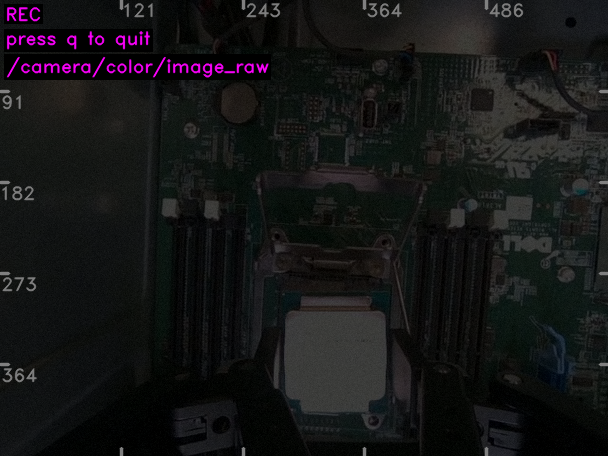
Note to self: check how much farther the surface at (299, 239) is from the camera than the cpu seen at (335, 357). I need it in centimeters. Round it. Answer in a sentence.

The range offset of the surface at (299, 239) beyond the cpu seen at (335, 357) is 5 centimeters.

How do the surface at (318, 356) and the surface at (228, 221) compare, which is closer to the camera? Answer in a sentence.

Out of the surface at (318, 356) and the surface at (228, 221), closest to the camera is the surface at (318, 356).

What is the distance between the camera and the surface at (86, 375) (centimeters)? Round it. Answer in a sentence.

The photo places the surface at (86, 375) at a depth of 15 centimeters.

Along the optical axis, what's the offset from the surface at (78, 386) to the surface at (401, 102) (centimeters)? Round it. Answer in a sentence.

Behind the surface at (78, 386), at a greater camera distance, sits the surface at (401, 102), by 4 centimeters.

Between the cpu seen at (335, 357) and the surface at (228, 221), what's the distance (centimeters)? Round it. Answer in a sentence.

The distance separating the cpu seen at (335, 357) and the surface at (228, 221) is roughly 8 centimeters.

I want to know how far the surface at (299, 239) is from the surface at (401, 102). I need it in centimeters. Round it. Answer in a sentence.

The segment joining the surface at (299, 239) and the surface at (401, 102) has a length of 8 centimeters.

